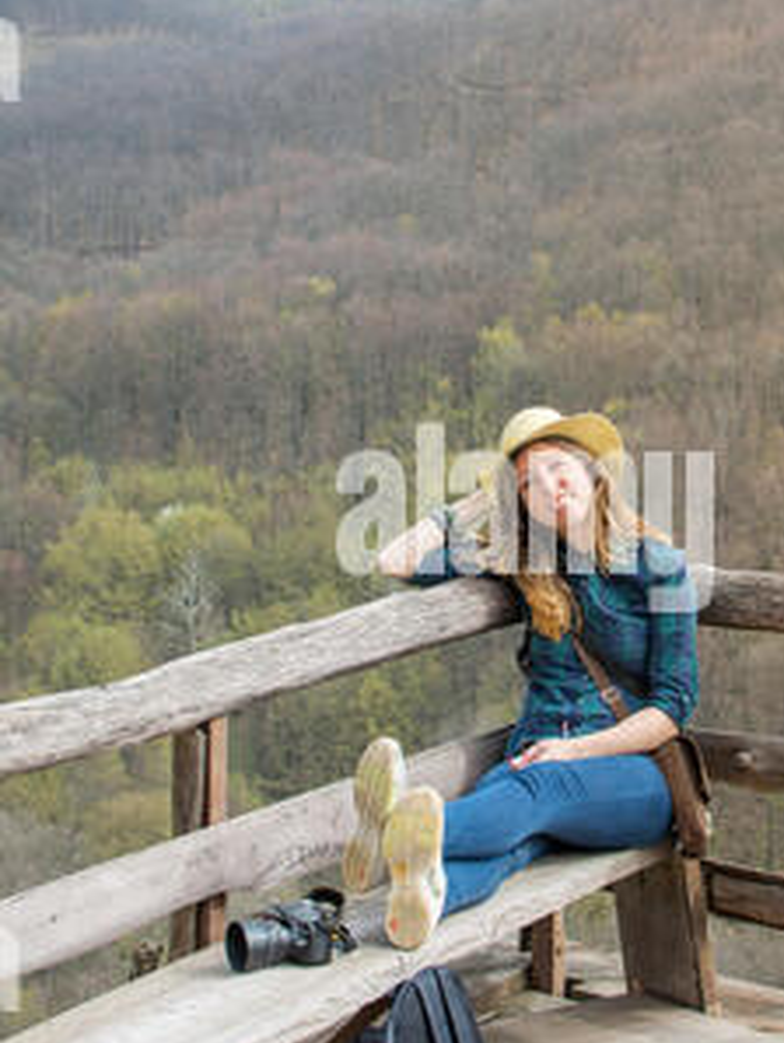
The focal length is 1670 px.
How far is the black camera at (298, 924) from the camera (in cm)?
243.0
